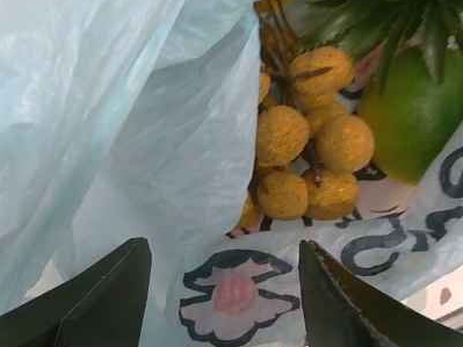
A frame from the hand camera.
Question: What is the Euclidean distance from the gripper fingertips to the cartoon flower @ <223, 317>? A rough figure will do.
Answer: ~1 inch.

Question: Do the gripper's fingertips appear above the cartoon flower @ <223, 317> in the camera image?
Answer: Yes.

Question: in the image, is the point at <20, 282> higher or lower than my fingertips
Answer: The point at <20, 282> is lower in the image.

